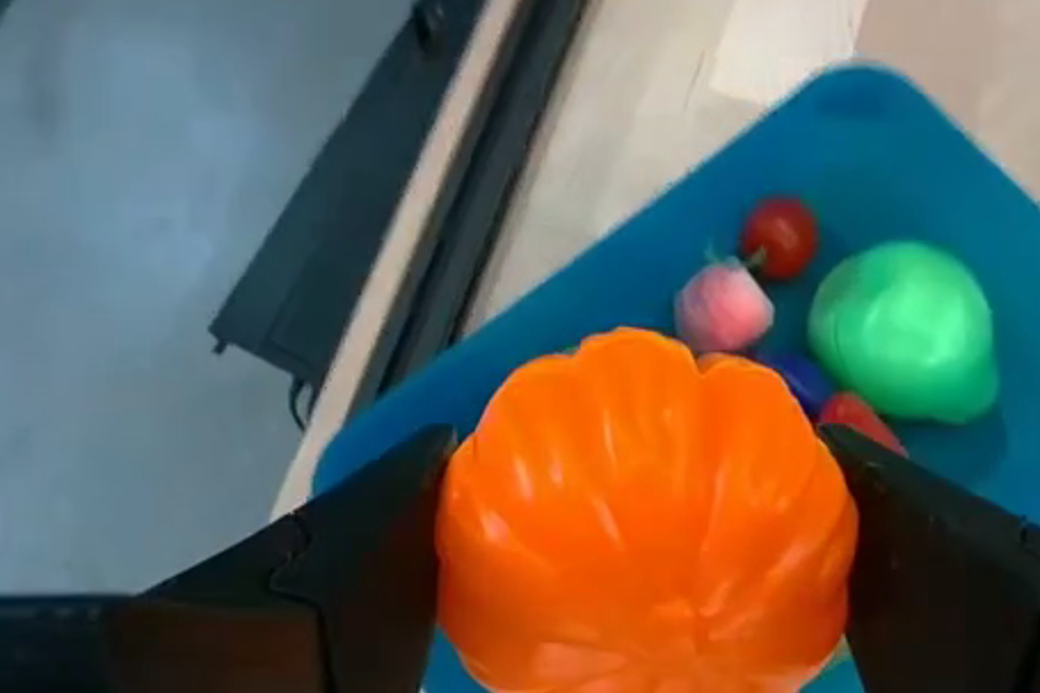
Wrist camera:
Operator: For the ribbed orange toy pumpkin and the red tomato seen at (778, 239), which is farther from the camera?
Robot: the red tomato
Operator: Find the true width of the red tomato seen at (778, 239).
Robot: 2.3 cm
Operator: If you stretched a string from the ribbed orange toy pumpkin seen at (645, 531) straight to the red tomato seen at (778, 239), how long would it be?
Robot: 17.2 cm
